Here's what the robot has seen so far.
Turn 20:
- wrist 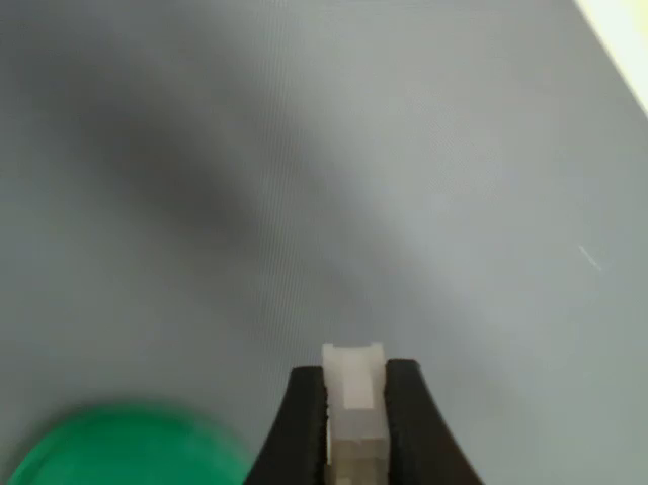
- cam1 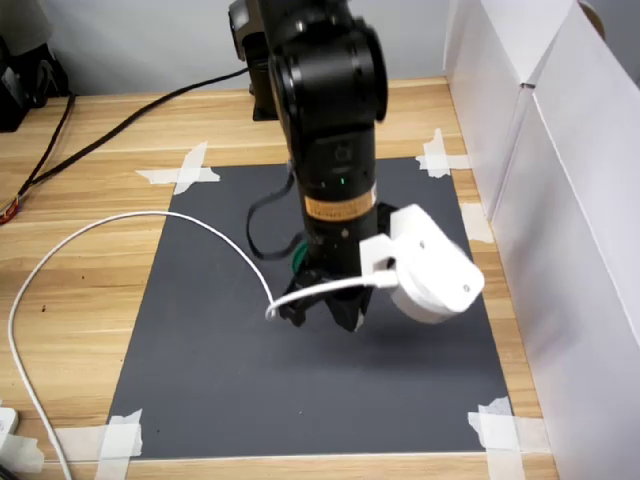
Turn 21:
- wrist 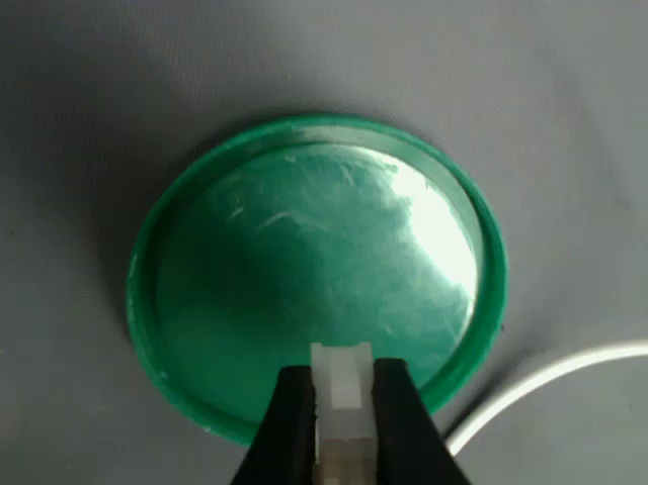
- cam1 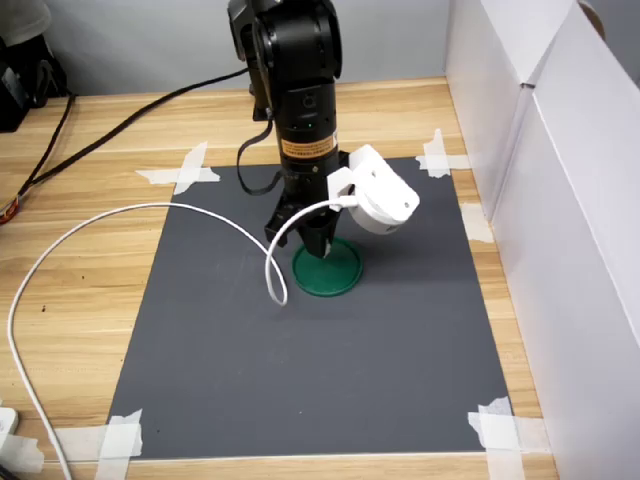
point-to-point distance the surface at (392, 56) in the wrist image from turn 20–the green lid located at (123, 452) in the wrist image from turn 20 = 6.2 inches
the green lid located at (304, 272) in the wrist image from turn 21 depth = 5.6 inches
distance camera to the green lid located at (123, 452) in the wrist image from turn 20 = 8.4 inches
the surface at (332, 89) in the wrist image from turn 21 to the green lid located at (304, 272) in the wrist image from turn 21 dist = 1.6 inches
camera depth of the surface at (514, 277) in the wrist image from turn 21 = 5.8 inches
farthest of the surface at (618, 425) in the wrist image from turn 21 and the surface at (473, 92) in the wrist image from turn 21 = The surface at (618, 425) in the wrist image from turn 21
